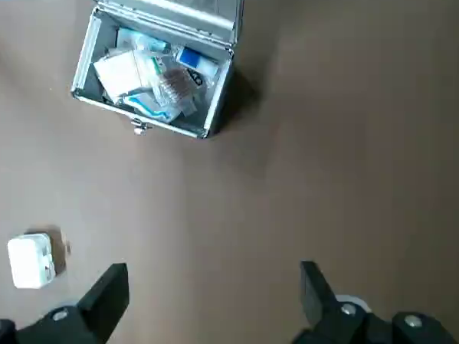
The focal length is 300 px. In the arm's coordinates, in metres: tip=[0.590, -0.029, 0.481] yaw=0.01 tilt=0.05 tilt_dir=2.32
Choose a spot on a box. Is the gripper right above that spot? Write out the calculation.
Box: pixel (194, 12)
Where the gripper would land: (237, 169)
Error right in the picture ~ -0.066 m
Error up in the picture ~ 0.271 m
Picture right, in the arm's axes = (cos(yaw), sin(yaw)) = (cos(0.01), sin(0.01)) = (1.000, 0.010)
Picture up, in the arm's axes = (-sin(yaw), cos(yaw)) = (-0.010, 1.000)
Move = error right * picture right + error up * picture up = -0.066 * (1.000, 0.010) + 0.271 * (-0.010, 1.000) = (-0.069, 0.270) m
Goal = tip + move = (0.590, -0.029) + (-0.069, 0.270) = (0.521, 0.241) m
Length of the move = sqrt((-0.069)**2 + 0.270**2) = 0.279 m
Lined up (within 0.02 m)? 0.279 >= 0.02, so no
